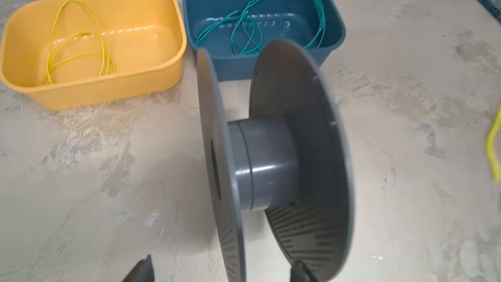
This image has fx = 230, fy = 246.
Suppose the image were accidentally flipped top-to-bottom. On which side of centre would the yellow tub at (91, 84) then be, right or left?
Left.
Turning the picture 90 degrees clockwise into portrait, which half would hold the teal tub at (337, 35), the top or bottom?
Bottom.
